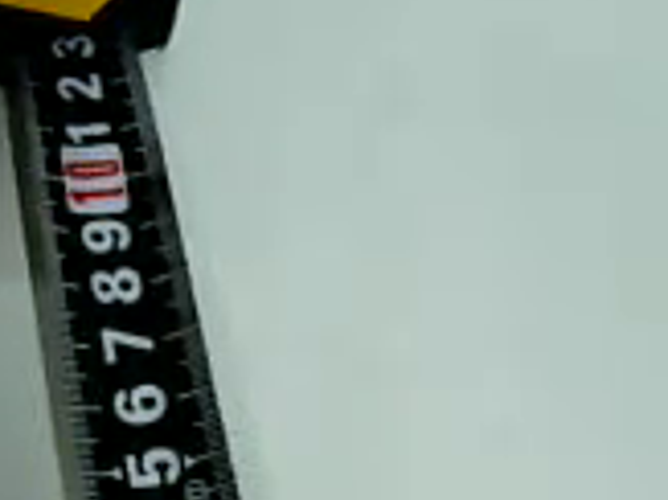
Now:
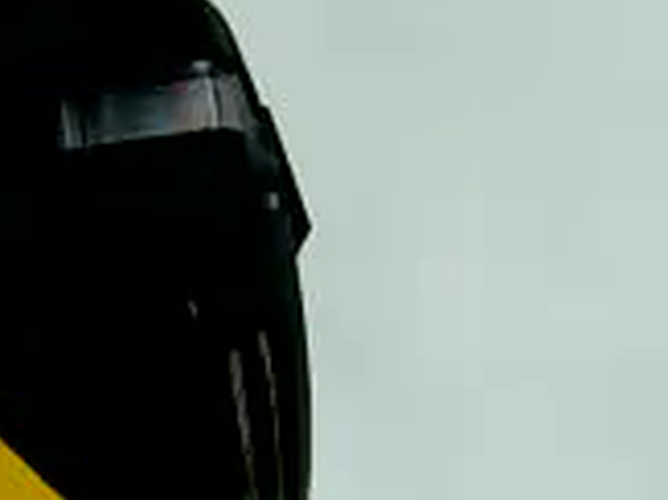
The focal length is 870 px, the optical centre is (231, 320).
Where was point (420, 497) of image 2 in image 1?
out of view
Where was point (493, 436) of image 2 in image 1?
out of view
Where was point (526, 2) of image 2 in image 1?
out of view
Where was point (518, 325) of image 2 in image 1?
out of view
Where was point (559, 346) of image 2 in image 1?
out of view
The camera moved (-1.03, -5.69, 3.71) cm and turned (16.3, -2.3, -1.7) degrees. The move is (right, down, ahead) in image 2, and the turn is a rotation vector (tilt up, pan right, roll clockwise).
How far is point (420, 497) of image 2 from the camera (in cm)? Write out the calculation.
Match in image 1: out of view, so can't triangulate
Depth ≈ 15.3 cm
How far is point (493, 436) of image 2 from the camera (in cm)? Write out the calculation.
Match in image 1: out of view, so can't triangulate
Depth ≈ 16.0 cm
